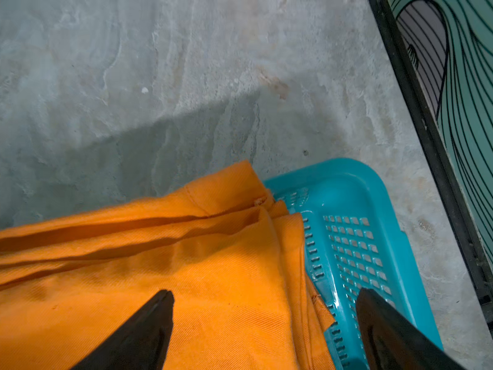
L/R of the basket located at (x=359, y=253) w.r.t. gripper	right
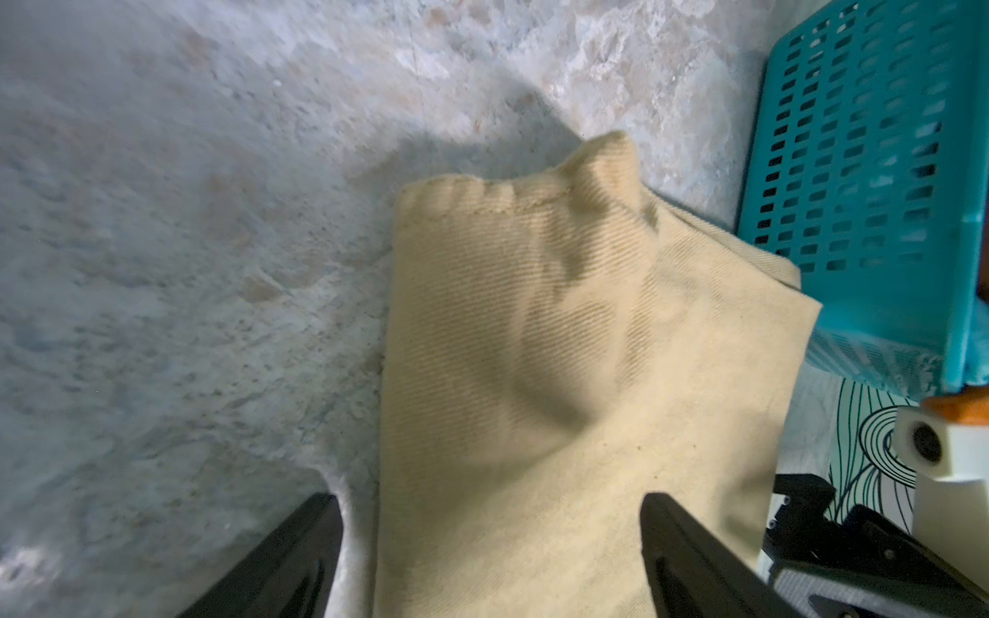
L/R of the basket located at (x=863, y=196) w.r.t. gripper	right
